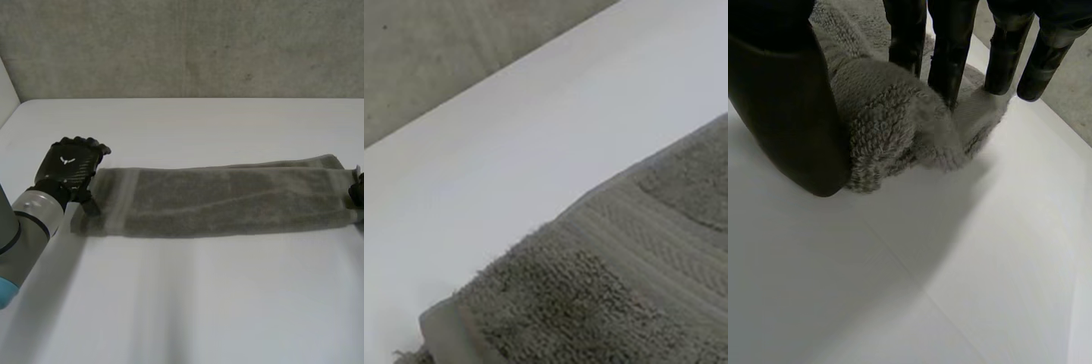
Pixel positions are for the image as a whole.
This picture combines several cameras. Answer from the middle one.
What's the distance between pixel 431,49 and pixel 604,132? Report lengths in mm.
289 millimeters.
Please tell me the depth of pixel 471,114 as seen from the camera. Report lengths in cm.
59.2 centimeters.
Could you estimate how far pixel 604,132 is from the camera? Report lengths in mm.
425 millimeters.
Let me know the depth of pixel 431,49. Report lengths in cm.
65.9 centimeters.
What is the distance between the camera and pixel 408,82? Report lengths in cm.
65.5 centimeters.
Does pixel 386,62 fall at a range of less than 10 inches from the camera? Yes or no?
No.
